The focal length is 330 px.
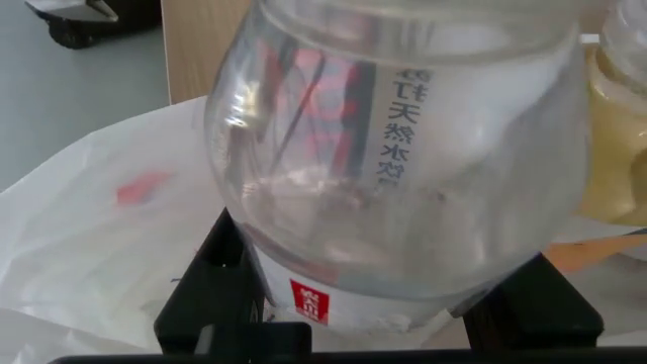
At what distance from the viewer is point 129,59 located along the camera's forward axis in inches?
47.15

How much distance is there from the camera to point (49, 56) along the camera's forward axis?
1206mm

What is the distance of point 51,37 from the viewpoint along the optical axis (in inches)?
49.69

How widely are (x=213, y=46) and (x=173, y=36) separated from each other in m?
0.045

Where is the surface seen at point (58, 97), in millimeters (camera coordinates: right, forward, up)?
(-888, 1094, 277)

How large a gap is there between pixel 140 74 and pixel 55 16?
35.5 cm

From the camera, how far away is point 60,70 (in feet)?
3.826

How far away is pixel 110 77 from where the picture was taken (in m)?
1.147

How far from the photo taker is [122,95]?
1099 mm

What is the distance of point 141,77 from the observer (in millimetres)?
1145

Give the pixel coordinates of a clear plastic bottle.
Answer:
(404, 152)

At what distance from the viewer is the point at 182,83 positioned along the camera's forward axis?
0.286 metres

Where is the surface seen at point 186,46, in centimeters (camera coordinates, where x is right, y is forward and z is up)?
(-13.0, 31.3, 12.8)
